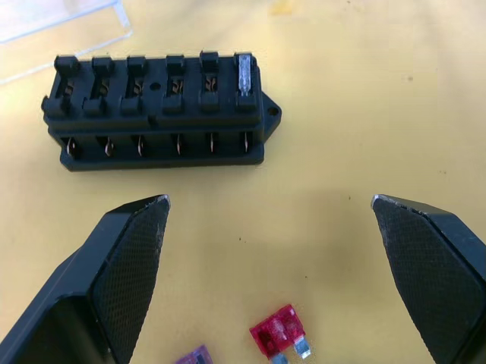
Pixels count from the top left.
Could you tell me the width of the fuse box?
47 mm
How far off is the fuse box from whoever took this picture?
Close to 117 mm.
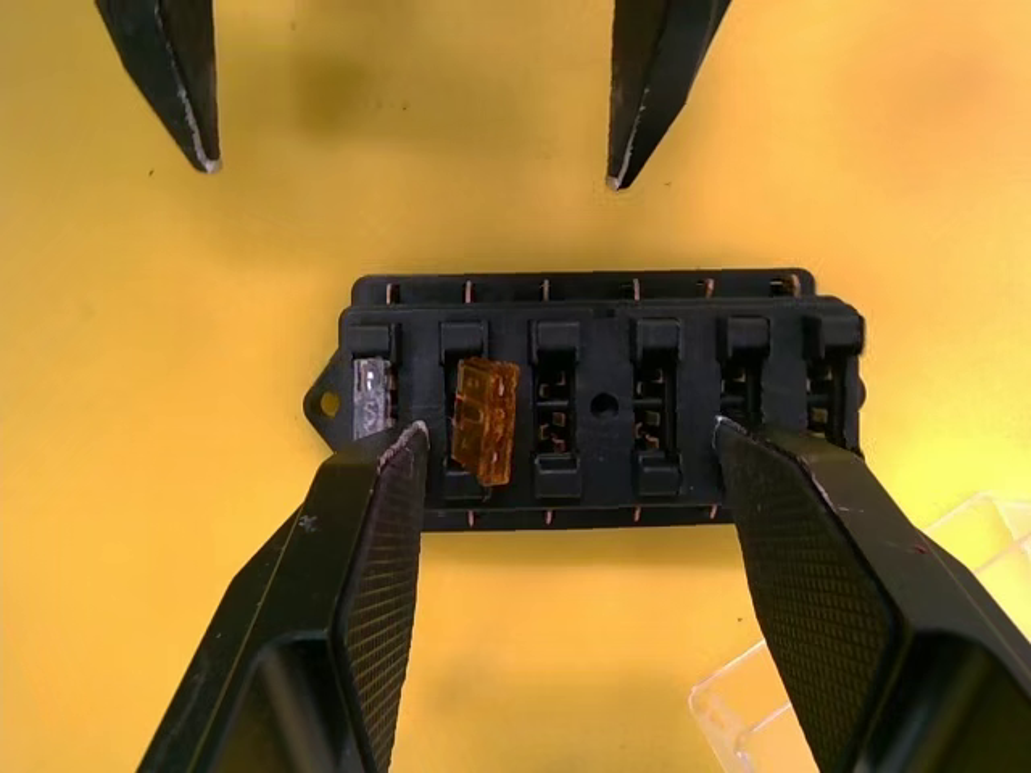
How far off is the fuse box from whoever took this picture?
Close to 104 mm.
